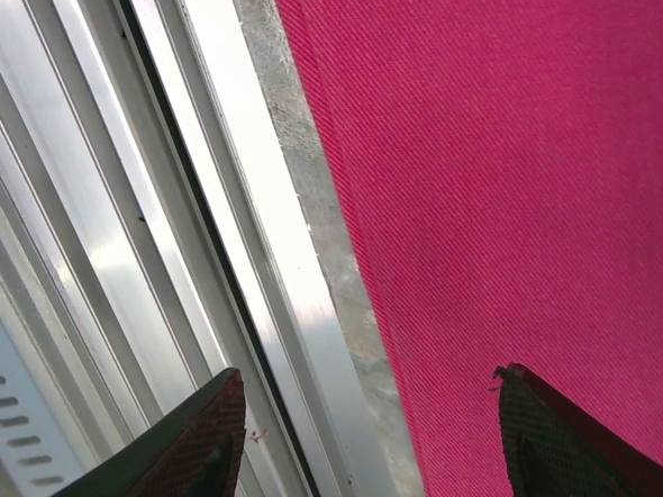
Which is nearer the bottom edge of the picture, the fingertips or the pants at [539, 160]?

the fingertips

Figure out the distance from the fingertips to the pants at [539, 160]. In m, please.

0.090

